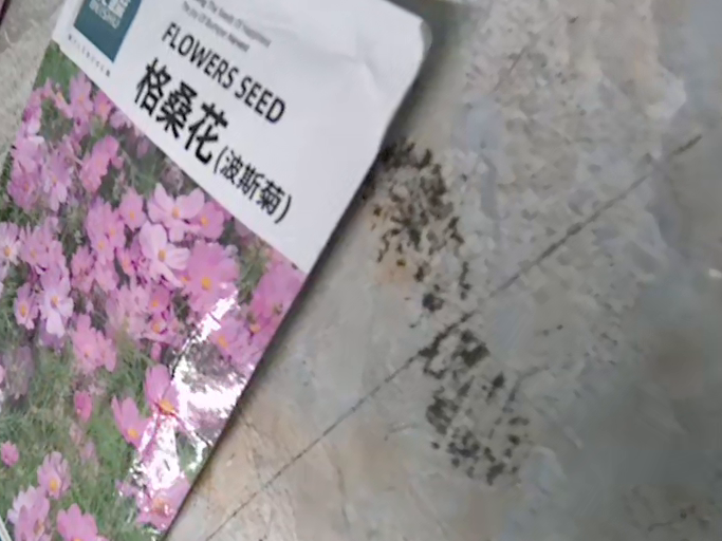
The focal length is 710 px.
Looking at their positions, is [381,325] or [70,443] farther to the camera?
[70,443]

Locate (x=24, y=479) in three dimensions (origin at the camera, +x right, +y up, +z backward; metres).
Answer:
(-0.088, -0.051, -0.170)

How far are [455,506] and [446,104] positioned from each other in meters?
0.06

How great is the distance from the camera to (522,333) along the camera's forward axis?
0.11m

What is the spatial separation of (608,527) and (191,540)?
80 millimetres

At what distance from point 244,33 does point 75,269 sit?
0.07 m

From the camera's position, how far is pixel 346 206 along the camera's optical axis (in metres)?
0.13

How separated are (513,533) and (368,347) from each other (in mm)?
35

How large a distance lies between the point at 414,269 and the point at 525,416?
0.091ft

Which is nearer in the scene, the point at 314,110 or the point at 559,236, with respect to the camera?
the point at 559,236

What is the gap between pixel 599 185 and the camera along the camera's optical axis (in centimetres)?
11.1

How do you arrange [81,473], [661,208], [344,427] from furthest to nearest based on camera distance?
1. [81,473]
2. [344,427]
3. [661,208]

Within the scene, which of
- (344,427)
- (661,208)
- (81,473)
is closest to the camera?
(661,208)

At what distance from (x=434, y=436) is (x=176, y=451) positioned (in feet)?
0.19

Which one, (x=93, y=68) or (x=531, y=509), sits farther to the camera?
(x=93, y=68)

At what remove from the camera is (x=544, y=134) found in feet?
0.38

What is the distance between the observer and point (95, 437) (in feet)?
0.52

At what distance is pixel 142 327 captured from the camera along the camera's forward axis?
0.15 m

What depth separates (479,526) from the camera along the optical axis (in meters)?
0.11

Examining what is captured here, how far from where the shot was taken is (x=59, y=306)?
0.566 ft

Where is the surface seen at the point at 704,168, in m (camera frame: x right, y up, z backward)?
(0.040, 0.011, -0.104)

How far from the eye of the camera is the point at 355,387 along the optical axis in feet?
0.41

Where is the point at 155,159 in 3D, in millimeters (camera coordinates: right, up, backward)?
(-47, 24, -158)
